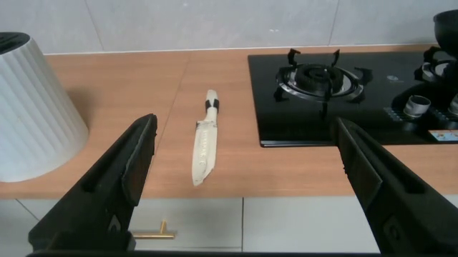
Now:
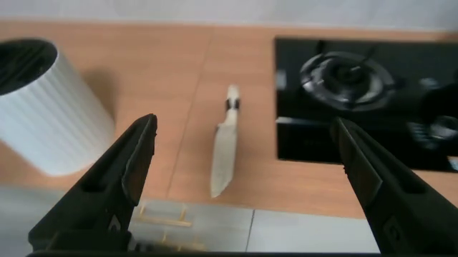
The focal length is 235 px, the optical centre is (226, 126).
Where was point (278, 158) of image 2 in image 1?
[261, 145]
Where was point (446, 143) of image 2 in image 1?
[423, 120]
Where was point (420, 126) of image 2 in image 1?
[396, 109]
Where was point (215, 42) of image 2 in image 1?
[192, 62]
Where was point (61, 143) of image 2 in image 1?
[26, 136]
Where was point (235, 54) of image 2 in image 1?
[212, 69]
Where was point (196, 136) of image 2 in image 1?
[175, 134]
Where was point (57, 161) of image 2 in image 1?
[19, 162]
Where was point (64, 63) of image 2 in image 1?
[37, 51]
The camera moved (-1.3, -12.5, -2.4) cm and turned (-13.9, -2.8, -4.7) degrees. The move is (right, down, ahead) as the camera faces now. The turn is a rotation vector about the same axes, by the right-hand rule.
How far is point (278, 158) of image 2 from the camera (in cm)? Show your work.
Same point in image 1: (261, 145)
Lens distortion: small
With the camera's turn undone = (261, 145) rotated by (13.9, 2.8, 4.7) degrees = (274, 91)
Parallax in y = 91 − 158 = -67 px
Pixels from centre = 91 − 126 = -35 px
Depth = (focal length × move down − pixels from centre × move ahead) / parallax = (235 × (-12.5) − (-35) × (-2.4)) / (-67) = (-2937.5 − 84) / (-67) = -3021.5 / (-67) = 45.1 cm
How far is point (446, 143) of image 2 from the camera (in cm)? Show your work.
Same point in image 1: (423, 120)
Lens distortion: small
With the camera's turn undone = (423, 120) rotated by (13.9, 2.8, 4.7) degrees = (452, 78)
Parallax in y = 78 − 143 = -65 px
Pixels from centre = 78 − 126 = -48 px
Depth = (focal length × move down − pixels from centre × move ahead) / parallax = (235 × (-12.5) − (-48) × (-2.4)) / (-65) = (-2937.5 − 115.2) / (-65) = -3052.7 / (-65) = 47.0 cm
